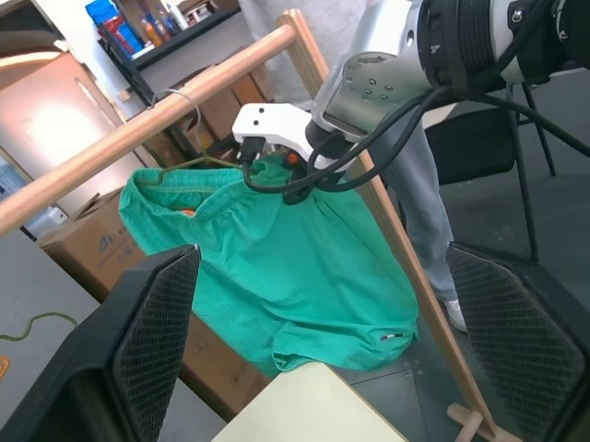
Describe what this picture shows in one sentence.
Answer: A robot arm reaches toward green shorts hanging by a wooden rack, with cardboard boxes, a shelf and a person's legs in the background and dark gripper fingers at the edges.
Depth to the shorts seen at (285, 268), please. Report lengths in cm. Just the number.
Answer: 51.0
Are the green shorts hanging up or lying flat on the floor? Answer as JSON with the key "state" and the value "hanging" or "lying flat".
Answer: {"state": "hanging"}
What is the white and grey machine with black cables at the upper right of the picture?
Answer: a robot arm
